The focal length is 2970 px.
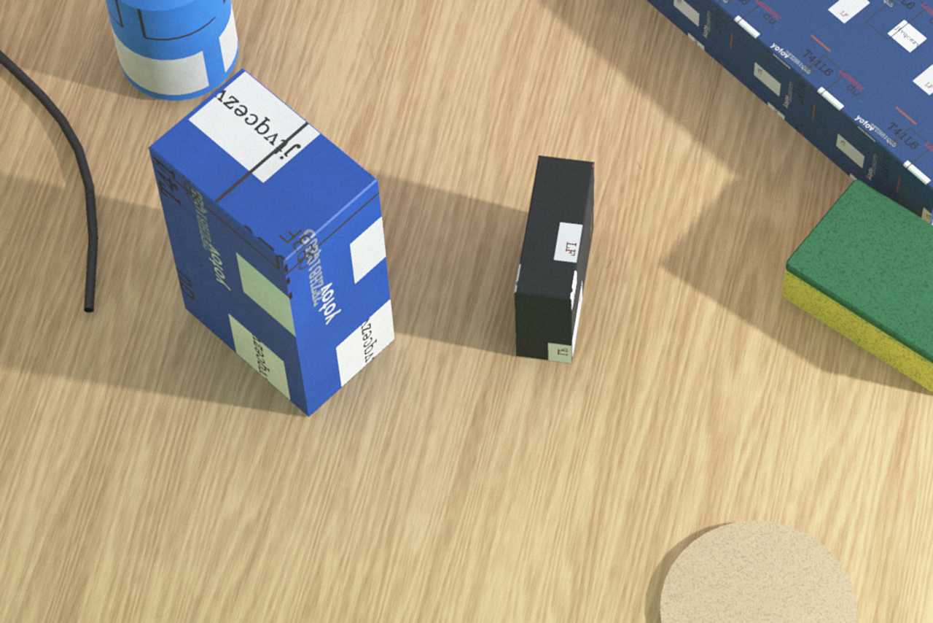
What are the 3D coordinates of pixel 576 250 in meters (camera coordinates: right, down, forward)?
(0.055, -0.030, 1.484)

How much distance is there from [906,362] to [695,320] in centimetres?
11.1

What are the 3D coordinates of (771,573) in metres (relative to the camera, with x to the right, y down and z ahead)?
(0.150, 0.129, 1.465)

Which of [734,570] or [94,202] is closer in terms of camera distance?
[734,570]

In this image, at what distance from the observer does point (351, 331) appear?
1.491 metres

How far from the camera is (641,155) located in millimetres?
1590

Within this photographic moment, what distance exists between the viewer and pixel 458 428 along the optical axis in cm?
151.4

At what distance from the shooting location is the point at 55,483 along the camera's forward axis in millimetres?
1505

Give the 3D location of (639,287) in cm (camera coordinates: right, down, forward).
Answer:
(9.0, -1.3, 155.1)

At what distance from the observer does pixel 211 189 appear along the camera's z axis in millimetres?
1401

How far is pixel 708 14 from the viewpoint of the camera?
1.590m

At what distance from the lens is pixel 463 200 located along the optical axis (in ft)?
5.182

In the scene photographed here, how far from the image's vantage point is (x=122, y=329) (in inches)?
60.92

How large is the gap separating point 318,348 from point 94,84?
0.244 m

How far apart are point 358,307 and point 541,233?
99 millimetres

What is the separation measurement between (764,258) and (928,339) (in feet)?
0.357

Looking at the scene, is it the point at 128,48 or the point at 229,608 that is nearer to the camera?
the point at 229,608

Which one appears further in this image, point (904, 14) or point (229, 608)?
point (904, 14)

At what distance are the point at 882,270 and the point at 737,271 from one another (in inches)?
3.21

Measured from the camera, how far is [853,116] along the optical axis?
60.52 inches

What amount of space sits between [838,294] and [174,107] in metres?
0.377
